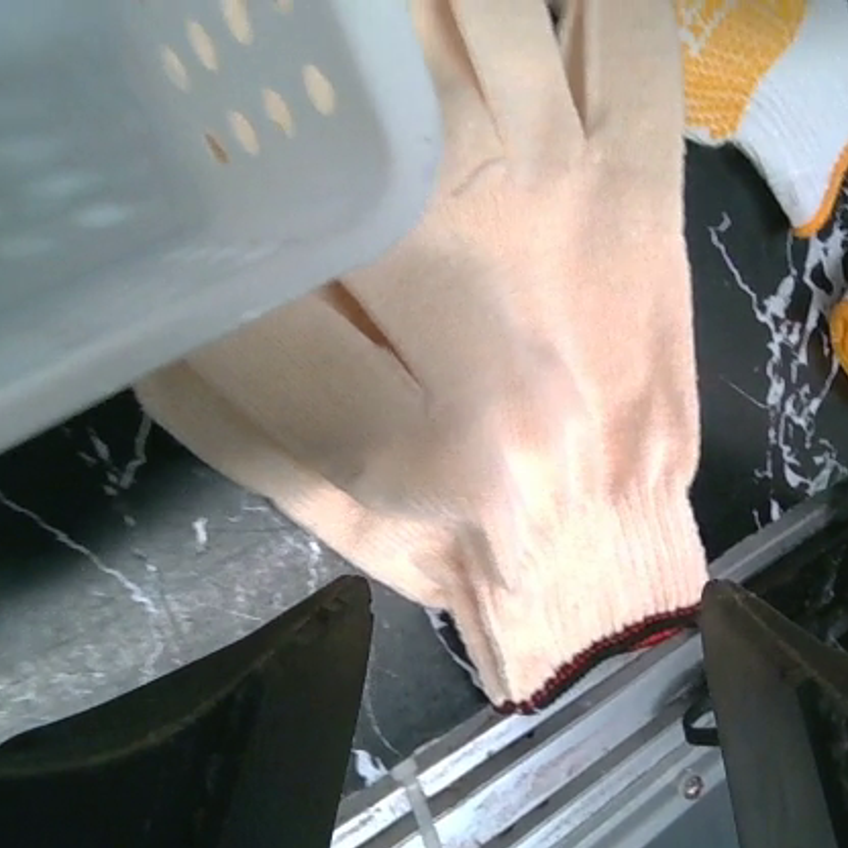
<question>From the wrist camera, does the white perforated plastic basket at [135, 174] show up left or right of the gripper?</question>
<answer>Left, I think.</answer>
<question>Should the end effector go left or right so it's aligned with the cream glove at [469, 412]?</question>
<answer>Left for the cream glove at [469, 412].</answer>
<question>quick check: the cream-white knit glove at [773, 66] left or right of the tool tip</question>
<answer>Confirmed: right.</answer>
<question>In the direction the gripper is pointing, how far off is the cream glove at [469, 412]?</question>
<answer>62 millimeters in the pointing direction.</answer>
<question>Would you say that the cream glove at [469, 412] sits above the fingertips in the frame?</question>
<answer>Yes.</answer>
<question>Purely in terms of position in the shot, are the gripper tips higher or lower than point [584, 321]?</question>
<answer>In the shot, the gripper tips appear lower than point [584, 321].</answer>
